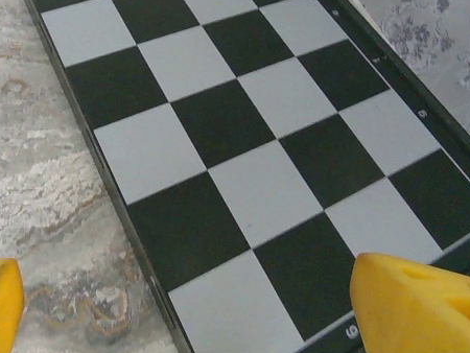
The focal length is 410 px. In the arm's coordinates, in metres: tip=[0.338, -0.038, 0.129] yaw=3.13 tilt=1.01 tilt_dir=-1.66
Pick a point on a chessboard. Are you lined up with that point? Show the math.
Chessboard: at (203, 60)
Spot straight below the gripper: (165, 321)
Gap right in the image ~ 0.019 m
Gap up in the image ~ 0.126 m
Image right, in the arm's axes = (cos(yaw), sin(yaw)) = (cos(3.13), sin(3.13)) = (-1.000, 0.012)
Image up, in the arm's axes = (-sin(yaw), cos(yaw)) = (-0.012, -1.000)
Move = gap right * image right + gap up * image up = 0.019 * (-1.000, 0.012) + 0.126 * (-0.012, -1.000) = (-0.021, -0.126) m
Goal = tip + move = (0.338, -0.038) + (-0.021, -0.126) = (0.317, -0.164) m
Distance to move = sqrt((-0.021)**2 + (-0.126)**2) = 0.128 m
Lined up (within 0.02 m)? 0.128 >= 0.02, so no
